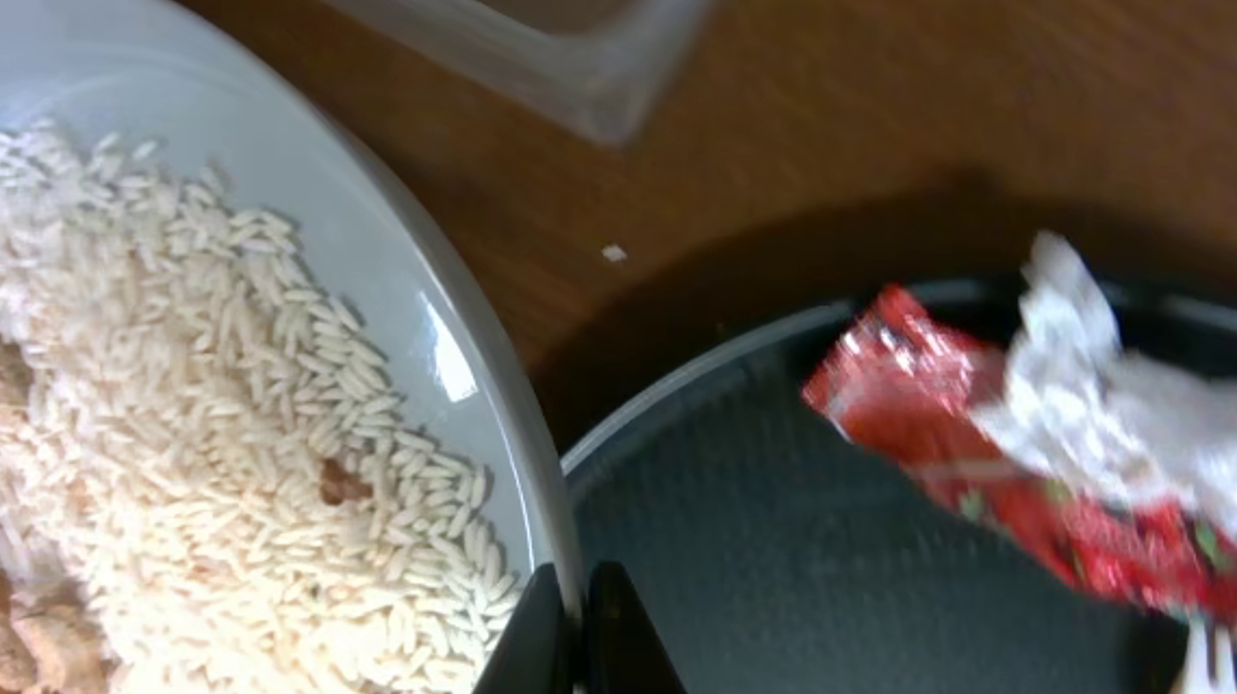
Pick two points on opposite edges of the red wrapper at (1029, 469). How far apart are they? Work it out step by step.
True size ~ 13.2 cm
Endpoints: (843, 336), (1235, 617)
Size in the image = sqrt((1235 - 843)**2 + (617 - 336)**2) = 482 px
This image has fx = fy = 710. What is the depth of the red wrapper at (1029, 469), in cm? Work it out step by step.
Distance = focal length * true size / size in the image = 710 * 13.2 / 482 = 19.4 cm
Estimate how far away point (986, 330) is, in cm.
20.0
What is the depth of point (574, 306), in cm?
23.0
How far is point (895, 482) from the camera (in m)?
0.22
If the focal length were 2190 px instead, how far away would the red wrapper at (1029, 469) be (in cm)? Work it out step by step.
Distance = focal length * true size / size in the image = 2190 * 13.2 / 482 = 60.0 cm
